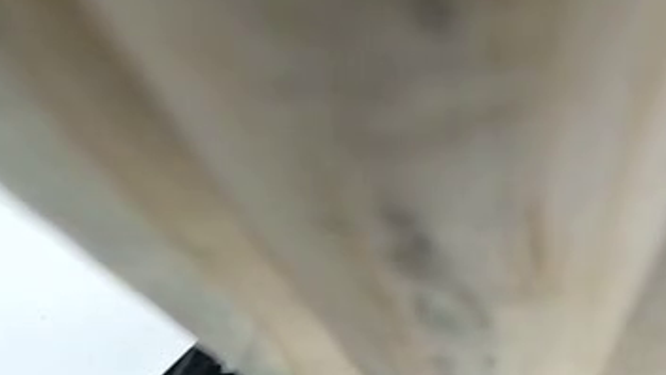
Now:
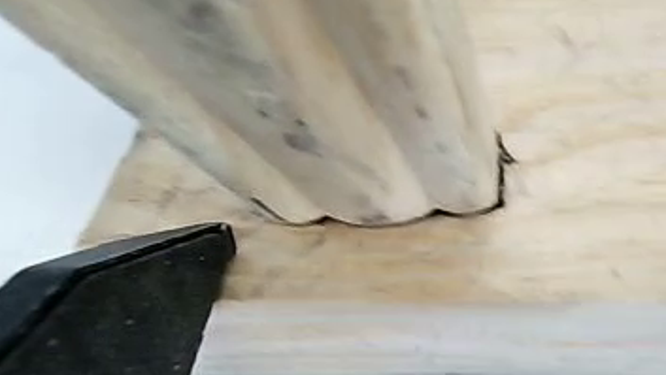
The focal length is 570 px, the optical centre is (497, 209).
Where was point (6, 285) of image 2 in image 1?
on the gripper
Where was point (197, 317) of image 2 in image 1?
on the gripper
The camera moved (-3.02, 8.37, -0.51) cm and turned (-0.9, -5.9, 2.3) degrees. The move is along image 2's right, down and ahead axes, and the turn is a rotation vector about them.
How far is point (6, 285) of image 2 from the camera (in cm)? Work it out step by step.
In image 1: it moves with the camera, so can't triangulate
Depth ≈ 6.4 cm
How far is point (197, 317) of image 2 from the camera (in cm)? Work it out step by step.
In image 1: it moves with the camera, so can't triangulate
Depth ≈ 8.6 cm
